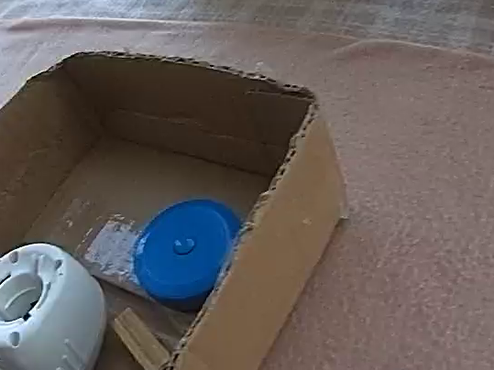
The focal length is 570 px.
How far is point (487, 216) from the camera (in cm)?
23.3
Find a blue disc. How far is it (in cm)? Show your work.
Location: (181, 255)
Opposite edges: (156, 301), (209, 200)
Span in pixels = sqrt((209 - 156)**2 + (301 - 200)**2) = 114 px
Physical span ~ 4.9 cm
Distance from the camera = focal length * physical span / span in pixels = 570 * 4.9 / 114 = 24.5 cm
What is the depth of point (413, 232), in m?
0.238
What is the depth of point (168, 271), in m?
0.230
